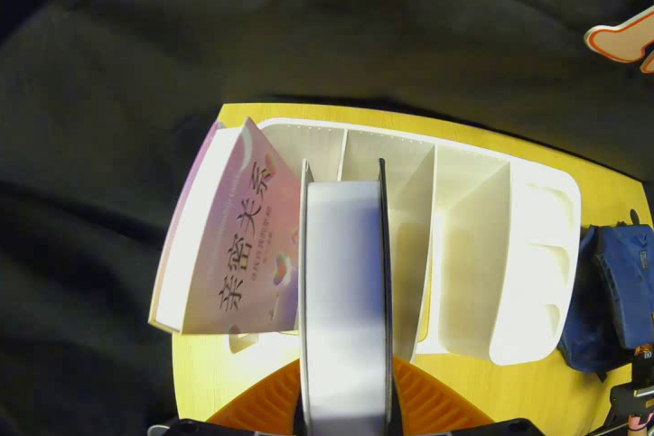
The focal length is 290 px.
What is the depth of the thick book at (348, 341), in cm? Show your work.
Physical size ≈ 3.5 cm
Opposite edges: (300, 343), (391, 340)
Apparent size = sqrt((391 - 300)^2 + (343 - 340)^2) = 91 px
Depth = focal length * physical size / apparent size = 290 * 3.5 / 91 = 11.2 cm
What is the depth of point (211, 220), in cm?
14.6
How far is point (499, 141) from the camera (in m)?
0.432
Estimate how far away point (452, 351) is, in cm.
32.7
